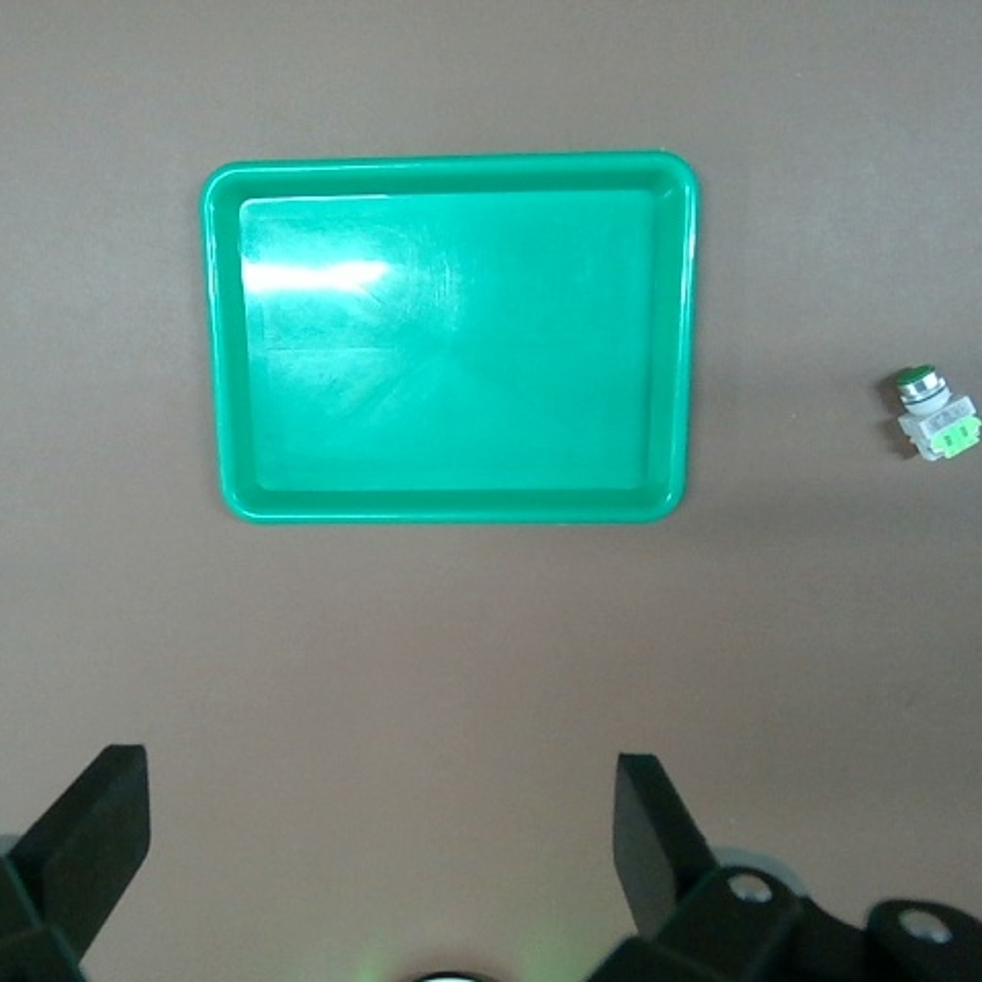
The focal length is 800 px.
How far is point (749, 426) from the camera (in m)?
0.583
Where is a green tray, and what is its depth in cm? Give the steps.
Pixel: (451, 338)
Opposite edges: (211, 337), (692, 337)
Size in pixels = 692 - 211 = 481 px
True size ≈ 33.9 cm
Depth = focal length × true size / size in pixels = 800 × 33.9 / 481 = 56.4 cm
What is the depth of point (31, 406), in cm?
60.1
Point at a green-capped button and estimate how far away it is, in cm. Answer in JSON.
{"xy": [938, 418], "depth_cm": 54.9}
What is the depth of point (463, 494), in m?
0.598
